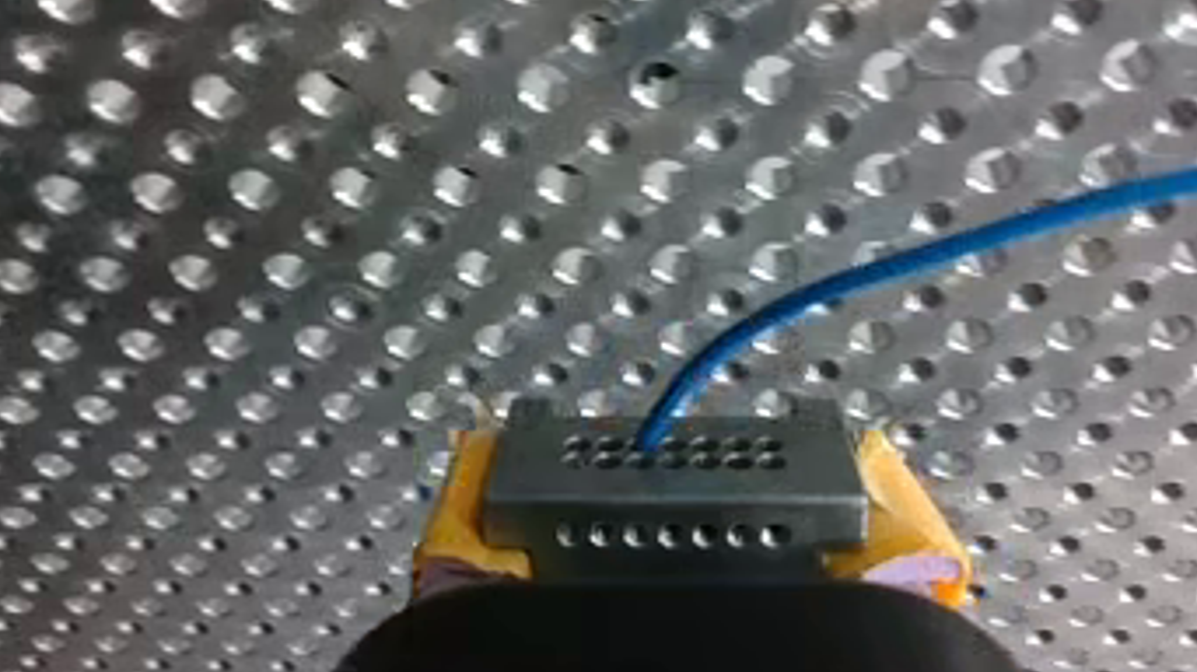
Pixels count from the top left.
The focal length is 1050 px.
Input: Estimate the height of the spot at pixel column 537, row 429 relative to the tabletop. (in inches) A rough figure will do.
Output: 3
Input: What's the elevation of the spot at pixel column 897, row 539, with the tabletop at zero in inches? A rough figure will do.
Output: 4
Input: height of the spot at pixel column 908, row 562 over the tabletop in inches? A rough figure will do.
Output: 4
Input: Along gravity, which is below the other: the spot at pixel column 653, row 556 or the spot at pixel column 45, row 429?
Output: spot at pixel column 45, row 429
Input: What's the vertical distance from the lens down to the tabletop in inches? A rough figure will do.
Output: 7
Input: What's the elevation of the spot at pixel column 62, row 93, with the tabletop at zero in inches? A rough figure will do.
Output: 0
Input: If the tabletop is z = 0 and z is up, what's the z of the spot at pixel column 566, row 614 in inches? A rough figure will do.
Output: 5
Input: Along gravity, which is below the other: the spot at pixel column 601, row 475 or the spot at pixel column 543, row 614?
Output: spot at pixel column 601, row 475
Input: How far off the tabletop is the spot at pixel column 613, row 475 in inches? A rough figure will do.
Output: 4
